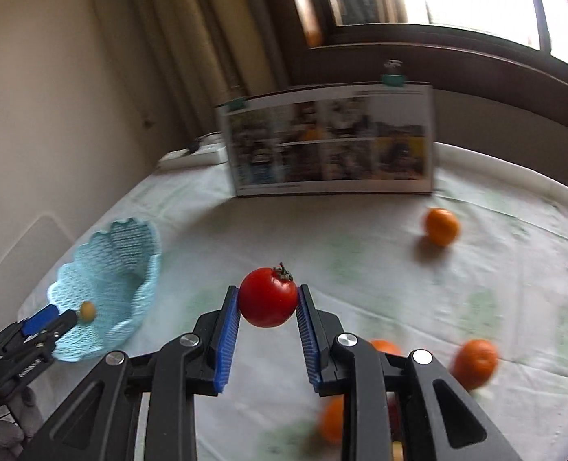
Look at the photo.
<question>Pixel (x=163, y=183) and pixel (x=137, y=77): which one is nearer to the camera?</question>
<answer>pixel (x=163, y=183)</answer>
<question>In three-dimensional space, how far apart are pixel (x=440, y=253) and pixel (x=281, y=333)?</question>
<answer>approximately 17.8 cm</answer>
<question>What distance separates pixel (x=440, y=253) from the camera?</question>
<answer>approximately 22.2 cm</answer>
